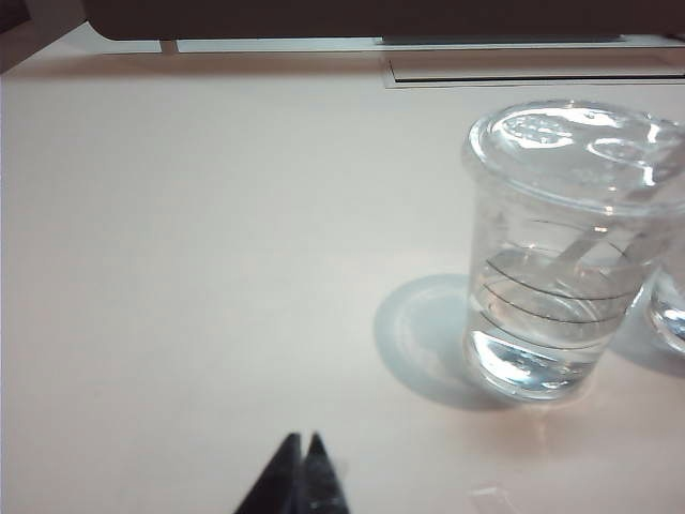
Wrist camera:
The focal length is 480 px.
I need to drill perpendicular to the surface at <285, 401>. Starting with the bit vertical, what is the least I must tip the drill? 0°
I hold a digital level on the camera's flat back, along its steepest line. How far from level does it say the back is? 52°
